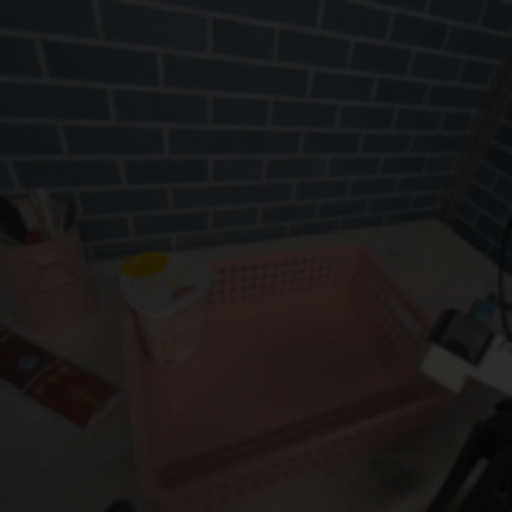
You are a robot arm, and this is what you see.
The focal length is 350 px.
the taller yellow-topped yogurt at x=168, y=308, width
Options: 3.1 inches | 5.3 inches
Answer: 3.1 inches
